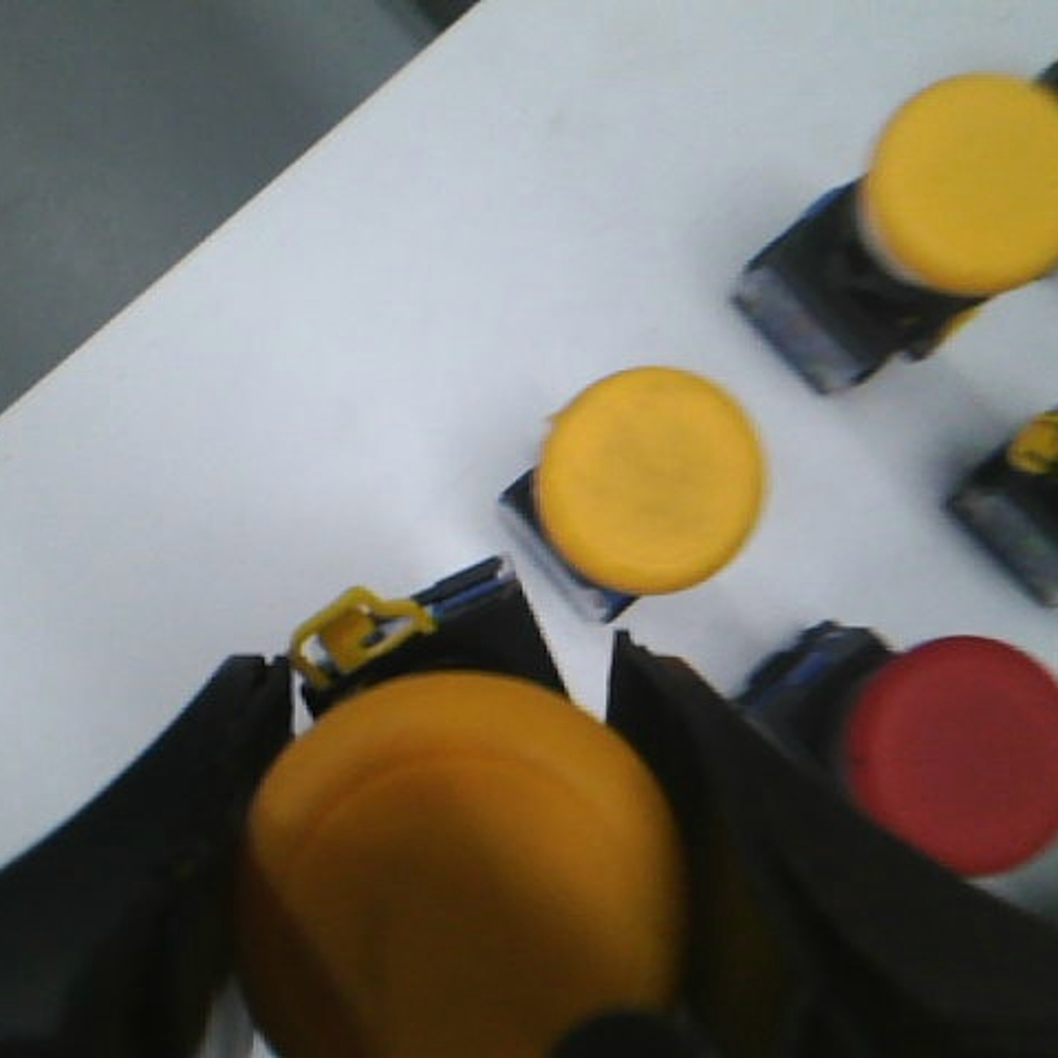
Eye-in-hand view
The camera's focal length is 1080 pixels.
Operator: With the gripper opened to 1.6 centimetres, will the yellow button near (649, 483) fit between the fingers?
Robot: no
